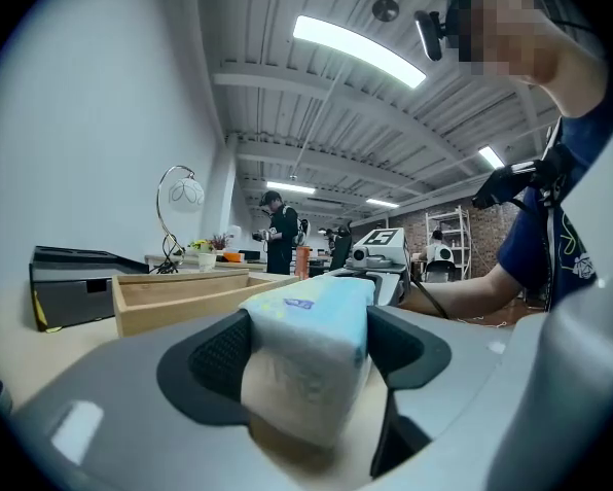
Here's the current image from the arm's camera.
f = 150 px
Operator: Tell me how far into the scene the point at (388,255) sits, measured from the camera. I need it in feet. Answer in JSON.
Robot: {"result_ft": 0.7}
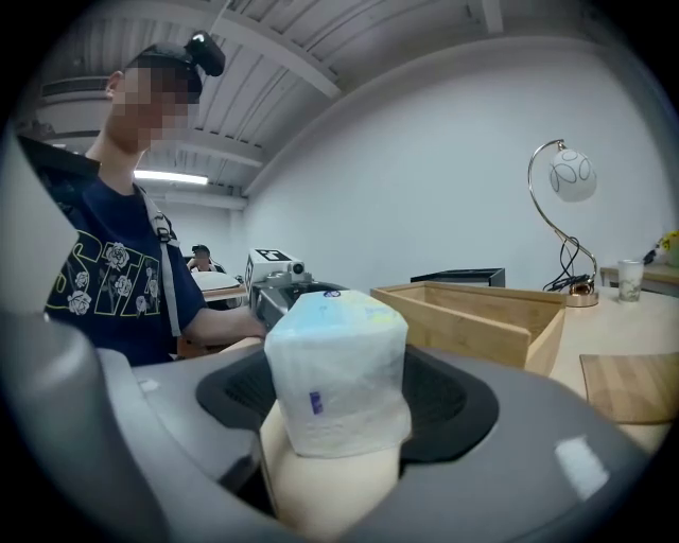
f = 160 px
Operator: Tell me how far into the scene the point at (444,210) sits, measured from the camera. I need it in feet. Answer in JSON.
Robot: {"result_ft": 2.9}
